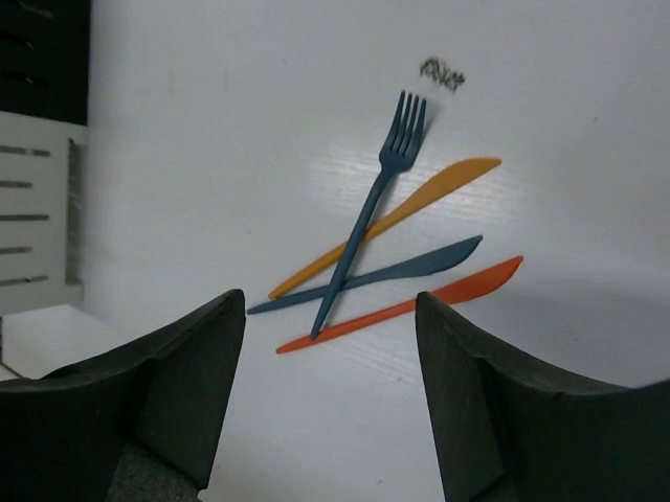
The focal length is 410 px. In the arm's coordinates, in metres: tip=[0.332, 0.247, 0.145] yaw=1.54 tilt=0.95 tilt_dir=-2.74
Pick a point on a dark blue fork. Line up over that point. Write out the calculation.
Dark blue fork: pixel (403, 141)
Where the gripper would land: (436, 272)
Error right in the picture ≈ -0.021 m
Error up in the picture ≈ 0.081 m
Picture right, in the arm's axes = (cos(yaw), sin(yaw)) = (cos(1.54), sin(1.54)) = (0.031, 1.000)
Picture up, in the arm's axes = (-sin(yaw), cos(yaw)) = (-1.000, 0.031)
Move = error right × picture right + error up × picture up = -0.021 × (0.031, 1.000) + 0.081 × (-1.000, 0.031) = (-0.082, -0.018) m
Goal = tip + move = (0.332, 0.247) + (-0.082, -0.018) = (0.250, 0.229) m
Distance to move = √((-0.082)² + (-0.018)²) = 0.084 m
Already lined up (within 0.02 m)? 0.084 ≥ 0.02, so no
